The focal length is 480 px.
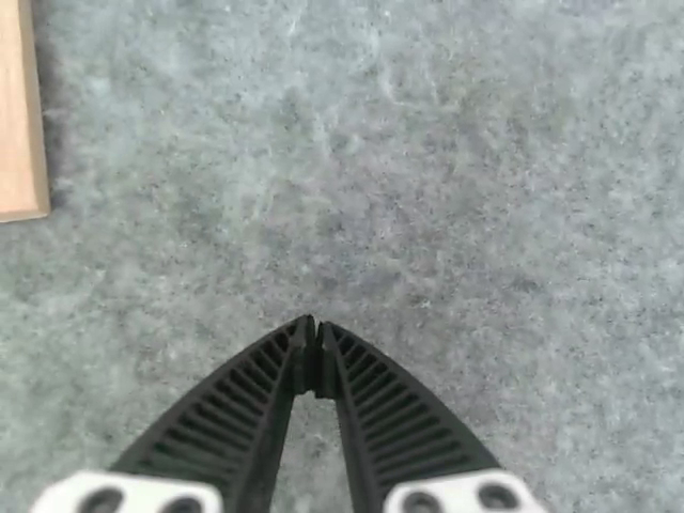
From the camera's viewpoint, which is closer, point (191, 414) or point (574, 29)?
point (191, 414)

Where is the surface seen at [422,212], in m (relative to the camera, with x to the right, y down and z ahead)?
(0.028, -0.012, 0.157)

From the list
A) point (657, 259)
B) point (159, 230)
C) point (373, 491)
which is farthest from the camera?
point (657, 259)

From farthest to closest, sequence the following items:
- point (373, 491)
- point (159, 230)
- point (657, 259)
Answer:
point (657, 259) > point (159, 230) > point (373, 491)

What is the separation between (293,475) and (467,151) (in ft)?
0.377

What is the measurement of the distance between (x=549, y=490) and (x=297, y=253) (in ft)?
0.349

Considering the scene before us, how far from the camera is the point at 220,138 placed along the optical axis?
0.152 metres

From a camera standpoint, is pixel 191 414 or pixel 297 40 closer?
pixel 191 414

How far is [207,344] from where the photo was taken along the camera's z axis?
0.142 m

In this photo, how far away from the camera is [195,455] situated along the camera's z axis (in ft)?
0.269

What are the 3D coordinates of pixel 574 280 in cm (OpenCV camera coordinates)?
(7.8, 1.0, 16.1)

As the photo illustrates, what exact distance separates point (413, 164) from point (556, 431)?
0.096m

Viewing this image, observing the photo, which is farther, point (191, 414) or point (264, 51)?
point (264, 51)

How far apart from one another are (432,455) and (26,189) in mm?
126

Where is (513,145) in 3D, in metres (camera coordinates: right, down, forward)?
(0.060, -0.035, 0.165)

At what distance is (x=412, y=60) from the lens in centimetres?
16.4

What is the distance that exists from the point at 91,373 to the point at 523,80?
16.6 centimetres

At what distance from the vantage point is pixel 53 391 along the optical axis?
13.5 centimetres

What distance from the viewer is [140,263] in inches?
5.62

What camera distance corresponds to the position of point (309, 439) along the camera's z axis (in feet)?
0.466

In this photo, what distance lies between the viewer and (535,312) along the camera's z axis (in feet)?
0.518

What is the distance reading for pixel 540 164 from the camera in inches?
6.52
